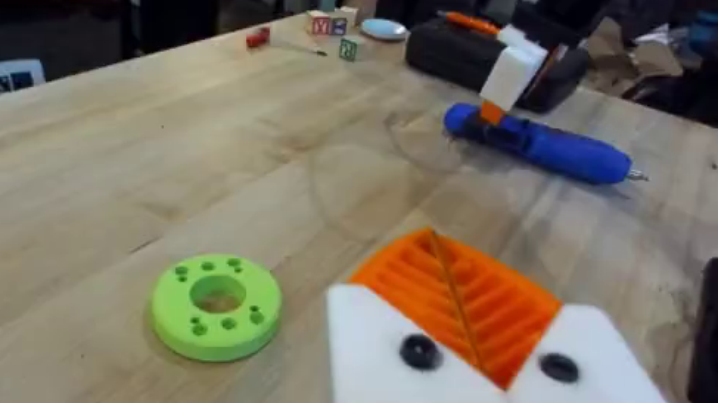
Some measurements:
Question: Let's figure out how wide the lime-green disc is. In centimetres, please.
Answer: 8.8 cm.

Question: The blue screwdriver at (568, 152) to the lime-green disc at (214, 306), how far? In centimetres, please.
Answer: 43.0 cm.

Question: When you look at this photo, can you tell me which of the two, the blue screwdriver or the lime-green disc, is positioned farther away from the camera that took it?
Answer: The blue screwdriver.

